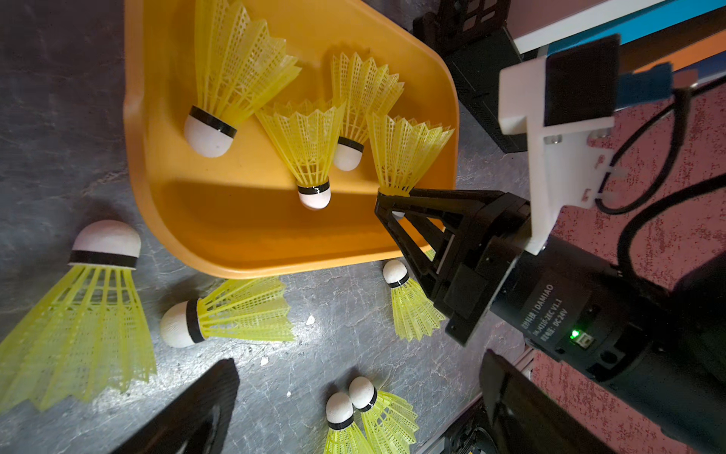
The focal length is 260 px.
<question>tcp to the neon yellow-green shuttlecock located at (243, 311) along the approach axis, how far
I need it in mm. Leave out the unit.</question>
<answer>59</answer>
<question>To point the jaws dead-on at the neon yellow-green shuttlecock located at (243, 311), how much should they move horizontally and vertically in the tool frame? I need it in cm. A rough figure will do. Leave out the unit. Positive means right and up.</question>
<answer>[-7, -3]</answer>
